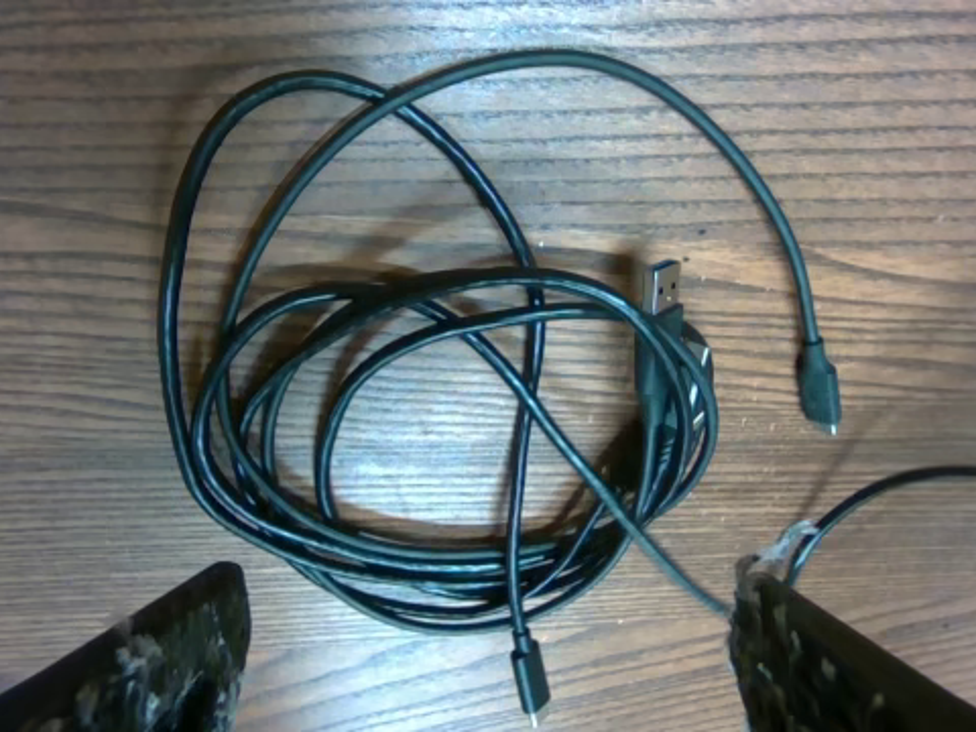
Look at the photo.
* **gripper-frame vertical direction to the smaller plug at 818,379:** down
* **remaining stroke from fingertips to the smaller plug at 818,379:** 5.2 inches
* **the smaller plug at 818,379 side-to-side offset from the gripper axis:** right 4.3 inches
